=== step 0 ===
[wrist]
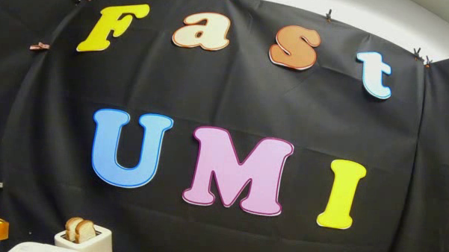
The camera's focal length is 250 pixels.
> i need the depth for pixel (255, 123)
89.7 cm.
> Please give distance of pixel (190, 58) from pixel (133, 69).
Estimated: 23.5 cm.
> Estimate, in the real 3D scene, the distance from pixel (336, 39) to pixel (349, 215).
That's roughly 97.8 cm.
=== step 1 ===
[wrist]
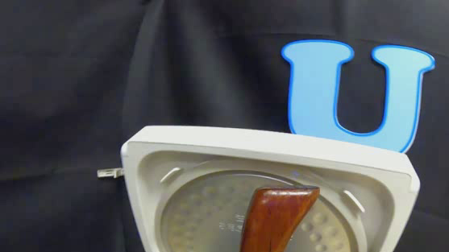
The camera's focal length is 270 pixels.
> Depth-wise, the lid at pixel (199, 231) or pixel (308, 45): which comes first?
The lid at pixel (199, 231) is in front.
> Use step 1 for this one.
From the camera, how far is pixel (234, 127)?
58.3 cm.
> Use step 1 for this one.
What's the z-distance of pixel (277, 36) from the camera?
Maybe 55.8 cm.
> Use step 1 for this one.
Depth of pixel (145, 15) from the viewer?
Its depth is about 69.2 cm.
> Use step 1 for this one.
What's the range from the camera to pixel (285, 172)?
Somewhere near 18.0 cm.
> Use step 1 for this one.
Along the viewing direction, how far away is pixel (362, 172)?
That's 15.2 cm.
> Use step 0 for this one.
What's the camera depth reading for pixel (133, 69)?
I'd say 89.9 cm.
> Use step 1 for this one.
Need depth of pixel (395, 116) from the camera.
The camera is 45.7 cm from pixel (395, 116).
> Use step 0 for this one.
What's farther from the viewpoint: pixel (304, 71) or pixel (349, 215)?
Pixel (304, 71) is farther.
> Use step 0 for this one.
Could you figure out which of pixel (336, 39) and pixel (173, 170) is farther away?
Pixel (336, 39) lies farther out.
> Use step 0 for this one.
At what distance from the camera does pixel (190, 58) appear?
Pixel (190, 58) sits about 96.3 cm away.
